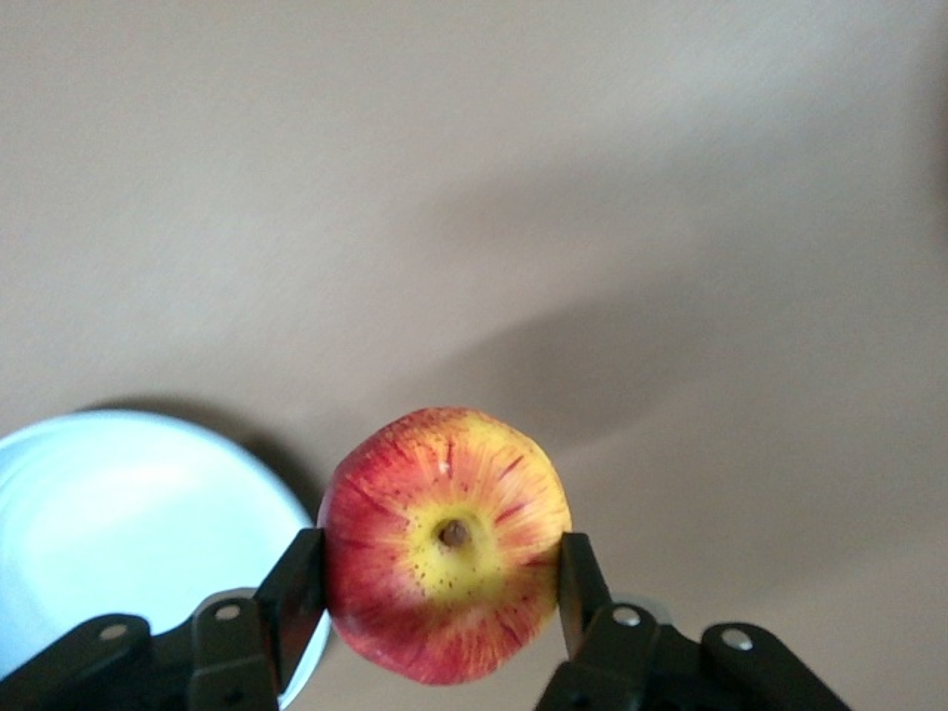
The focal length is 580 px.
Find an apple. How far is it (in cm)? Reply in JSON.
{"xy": [446, 511], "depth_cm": 14.1}
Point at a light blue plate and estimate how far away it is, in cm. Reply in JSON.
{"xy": [142, 514], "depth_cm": 30.0}
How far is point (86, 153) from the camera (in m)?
0.265
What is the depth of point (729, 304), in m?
0.307
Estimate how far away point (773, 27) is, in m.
0.279
